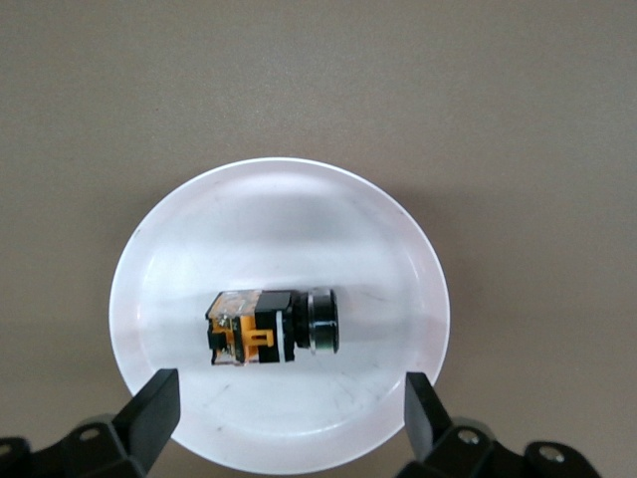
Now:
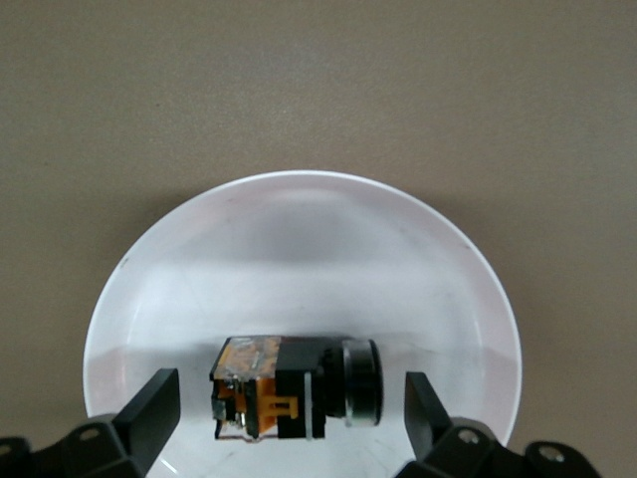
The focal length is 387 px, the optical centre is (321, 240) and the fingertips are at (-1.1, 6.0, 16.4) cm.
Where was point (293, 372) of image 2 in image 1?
[269, 312]
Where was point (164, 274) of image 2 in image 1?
[167, 243]
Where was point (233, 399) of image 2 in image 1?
[224, 334]
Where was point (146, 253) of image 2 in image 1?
[153, 226]
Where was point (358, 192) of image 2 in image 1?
[317, 174]
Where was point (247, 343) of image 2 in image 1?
[235, 295]
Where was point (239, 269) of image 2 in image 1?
[227, 238]
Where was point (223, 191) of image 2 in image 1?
[210, 175]
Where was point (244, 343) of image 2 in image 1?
[232, 295]
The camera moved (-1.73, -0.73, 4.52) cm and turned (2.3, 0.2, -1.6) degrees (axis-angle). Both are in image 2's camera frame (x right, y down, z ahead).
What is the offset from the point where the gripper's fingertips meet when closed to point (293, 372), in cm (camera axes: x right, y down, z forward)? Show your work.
Same point in image 1: (269, 312)
Lens distortion: small
Corrected for the turn = (269, 312) rotated by (-2.3, -0.2, 1.6) degrees = (265, 327)
Shift in y = 327 - 372 = -45 px
Pixels from centre = 327 - 240 = 87 px
Depth = (focal length · move down - pixels from centre · move ahead) / shift = (387 · (-0.73) - 87 · 4.52) / (-45) = (-282.51 - 393.24) / (-45) = -675.75 / (-45) = 15.0 cm
Right of the camera = (x - centre x) · depth / focal length = (293 - 321) · 15.0 / 387 = -1.1 cm
Down from the camera = (y - centre y) · depth / focal length = (372 - 240) · 15.0 / 387 = 5.1 cm
Offset = (right, down, depth) - fingertips = (-1.1, 5.1, 15.0) - (-1.1, 6.0, 16.4) = (0.0, -0.9, -1.4) cm
Would closing now pinch that exact spot? yes
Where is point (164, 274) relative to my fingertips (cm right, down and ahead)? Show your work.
Same point in image 1: (167, 243)
Lens distortion: small
Corrected for the turn = (167, 243) rotated by (-2.3, -0.2, 1.6) degrees = (165, 254)
Shift in y = 254 - 274 = -20 px
Pixels from centre = 254 - 240 = 14 px
Depth = (focal length · move down - pixels from centre · move ahead) / shift = (387 · (-0.73) - 14 · 4.52) / (-20) = (-282.51 - 63.28) / (-20) = -345.79 / (-20) = 17.3 cm
Right of the camera = (x - centre x) · depth / focal length = (164 - 321) · 17.3 / 387 = -7.0 cm
Down from the camera = (y - centre y) · depth / focal length = (274 - 240) · 17.3 / 387 = 1.5 cm
Offset = (right, down, depth) - fingertips = (-7.0, 1.5, 17.3) - (-1.1, 6.0, 16.4) = (-5.9, -4.5, 0.9) cm
Would closing now pinch that exact spot? no
